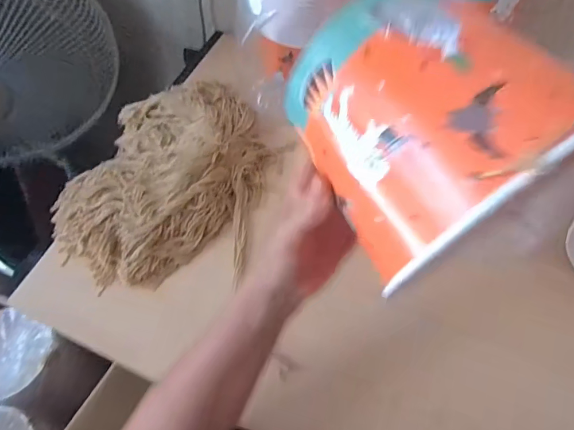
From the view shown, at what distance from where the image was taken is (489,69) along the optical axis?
18.6 centimetres

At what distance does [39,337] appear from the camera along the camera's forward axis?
786mm

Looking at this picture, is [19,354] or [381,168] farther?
[19,354]

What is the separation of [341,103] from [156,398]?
0.977ft

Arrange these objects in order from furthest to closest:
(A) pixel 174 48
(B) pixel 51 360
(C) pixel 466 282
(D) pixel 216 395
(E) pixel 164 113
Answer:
1. (A) pixel 174 48
2. (B) pixel 51 360
3. (E) pixel 164 113
4. (C) pixel 466 282
5. (D) pixel 216 395

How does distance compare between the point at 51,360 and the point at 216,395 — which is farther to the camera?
the point at 51,360

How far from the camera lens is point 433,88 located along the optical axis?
0.633ft

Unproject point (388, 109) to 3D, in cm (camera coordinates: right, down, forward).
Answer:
(5.0, -5.2, 20.1)

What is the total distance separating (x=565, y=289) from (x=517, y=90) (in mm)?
381

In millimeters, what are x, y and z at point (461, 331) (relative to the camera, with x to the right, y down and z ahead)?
(218, 145, 518)

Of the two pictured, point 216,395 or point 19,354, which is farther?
point 19,354

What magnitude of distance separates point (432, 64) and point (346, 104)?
0.05 m

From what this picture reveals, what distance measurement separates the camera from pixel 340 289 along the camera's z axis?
55.5cm

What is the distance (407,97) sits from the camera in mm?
197

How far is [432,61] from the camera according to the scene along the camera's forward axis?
0.20 metres

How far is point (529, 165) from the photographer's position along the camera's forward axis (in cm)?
16.3

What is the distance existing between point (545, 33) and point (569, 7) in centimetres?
4.1

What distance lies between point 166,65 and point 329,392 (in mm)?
836

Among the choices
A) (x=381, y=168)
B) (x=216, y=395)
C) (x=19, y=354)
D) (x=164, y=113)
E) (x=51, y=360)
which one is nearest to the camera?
(x=381, y=168)

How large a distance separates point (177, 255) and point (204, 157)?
0.14 meters

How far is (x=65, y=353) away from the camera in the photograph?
84.9 cm

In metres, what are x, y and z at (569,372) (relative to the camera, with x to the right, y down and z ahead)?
(0.303, 0.169, 0.443)

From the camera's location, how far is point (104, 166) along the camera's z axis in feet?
1.98
